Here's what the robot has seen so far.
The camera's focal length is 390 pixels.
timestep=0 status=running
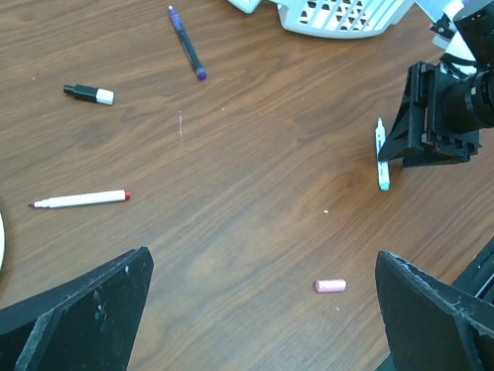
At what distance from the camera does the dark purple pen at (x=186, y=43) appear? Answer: About 0.485 m.
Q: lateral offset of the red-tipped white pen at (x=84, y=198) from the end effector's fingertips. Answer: 0.180 m to the left.
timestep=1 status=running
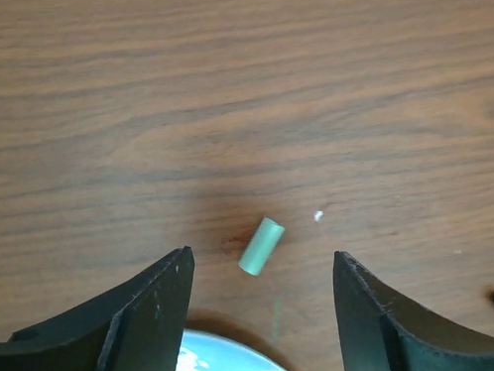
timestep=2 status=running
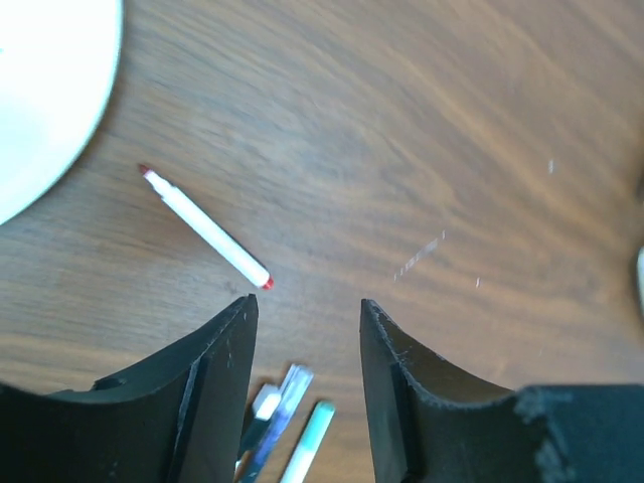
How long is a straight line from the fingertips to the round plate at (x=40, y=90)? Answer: About 0.134 m.
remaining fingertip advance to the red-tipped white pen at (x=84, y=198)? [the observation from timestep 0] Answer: About 0.162 m.
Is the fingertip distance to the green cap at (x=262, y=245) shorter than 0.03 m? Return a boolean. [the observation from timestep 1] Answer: False
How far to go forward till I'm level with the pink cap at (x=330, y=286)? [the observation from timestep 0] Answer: About 0.119 m.
